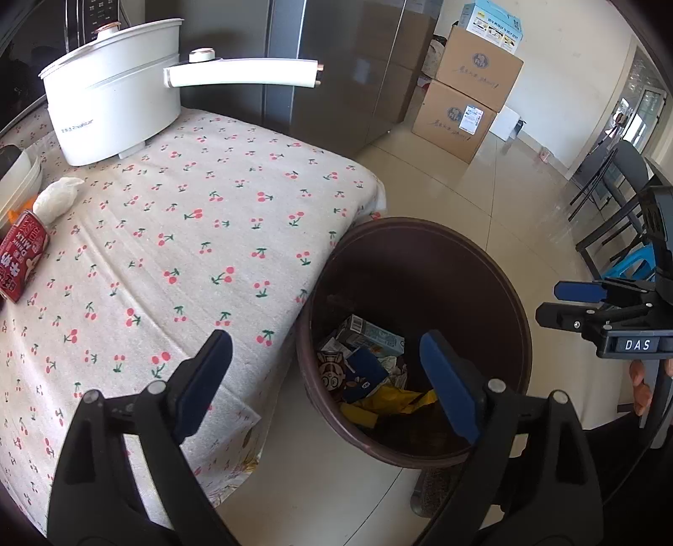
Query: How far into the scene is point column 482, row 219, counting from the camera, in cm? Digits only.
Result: 79.0
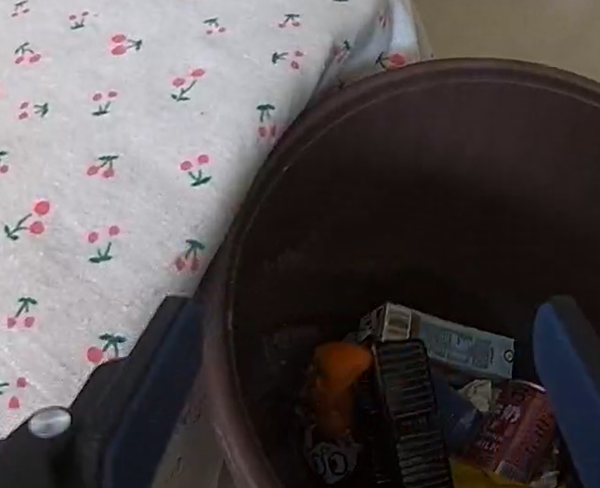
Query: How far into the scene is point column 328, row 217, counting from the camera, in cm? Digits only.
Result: 29.3
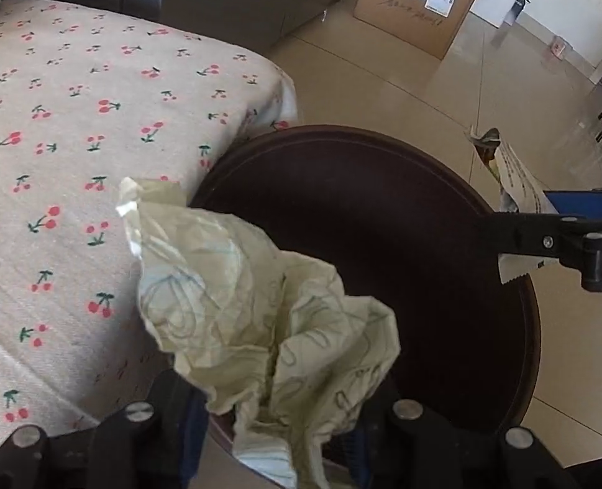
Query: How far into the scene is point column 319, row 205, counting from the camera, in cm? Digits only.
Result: 33.4
